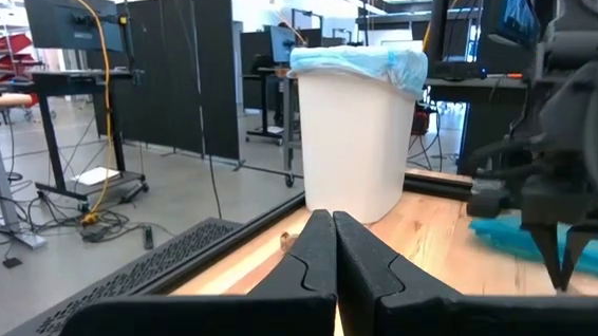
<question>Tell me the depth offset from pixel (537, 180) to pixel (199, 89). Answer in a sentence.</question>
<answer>From the camera, pixel (199, 89) is more distant than pixel (537, 180) by 10.7 ft.</answer>
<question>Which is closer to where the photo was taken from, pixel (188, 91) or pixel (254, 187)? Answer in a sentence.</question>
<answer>Of the two, pixel (188, 91) and pixel (254, 187), the one nearest the camera is pixel (254, 187).</answer>
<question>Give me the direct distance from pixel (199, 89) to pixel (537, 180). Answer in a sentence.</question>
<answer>The distance of pixel (199, 89) from pixel (537, 180) is about 11.8 ft.</answer>
